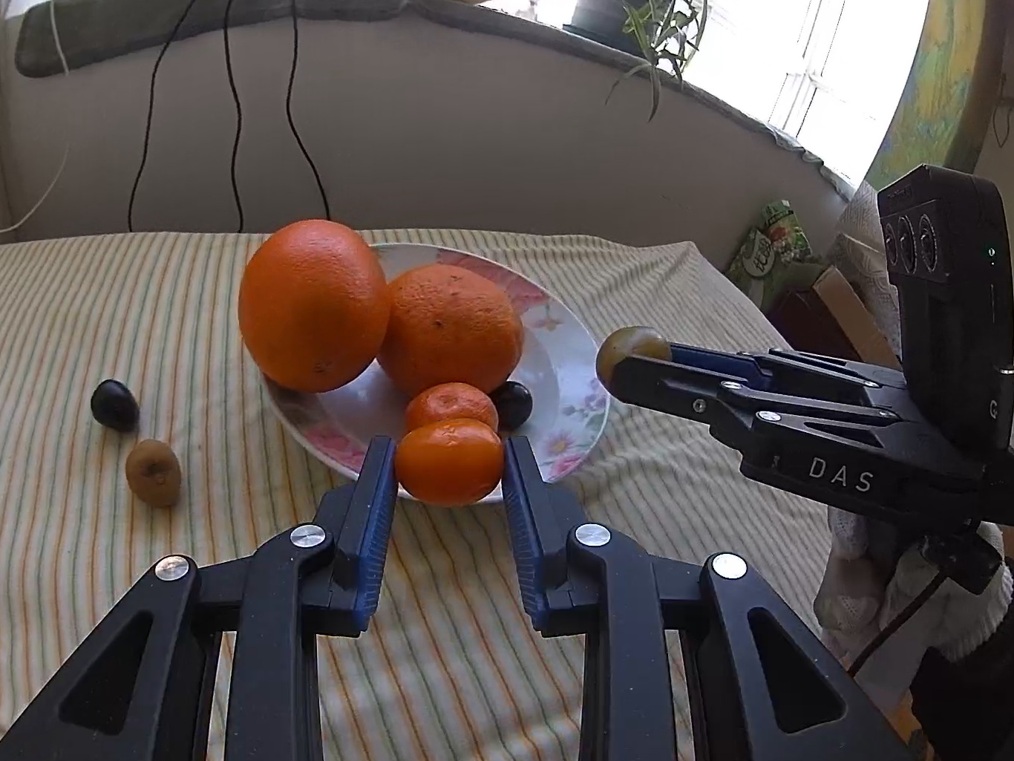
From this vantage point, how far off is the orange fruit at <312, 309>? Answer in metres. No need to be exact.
It's 0.16 m away.

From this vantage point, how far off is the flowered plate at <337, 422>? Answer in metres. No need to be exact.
It's 0.19 m away.

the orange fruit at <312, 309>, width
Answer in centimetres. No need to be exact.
Something like 6 cm.

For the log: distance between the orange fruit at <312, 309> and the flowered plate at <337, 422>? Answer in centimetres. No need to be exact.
Looks like 6 cm.

